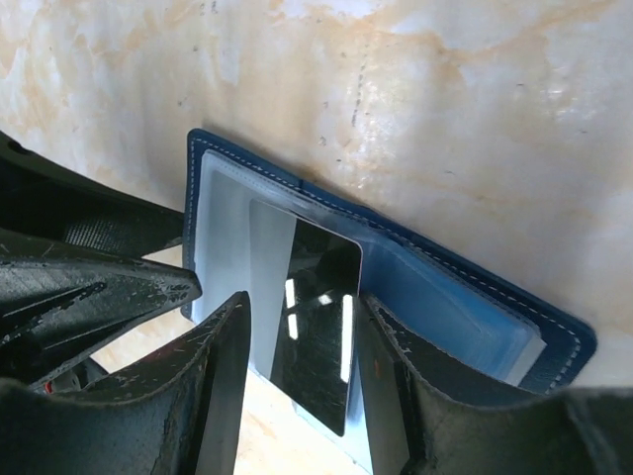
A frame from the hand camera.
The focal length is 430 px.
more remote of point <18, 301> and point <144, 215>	Point <144, 215>
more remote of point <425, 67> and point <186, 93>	Point <186, 93>
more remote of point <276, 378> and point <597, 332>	Point <276, 378>
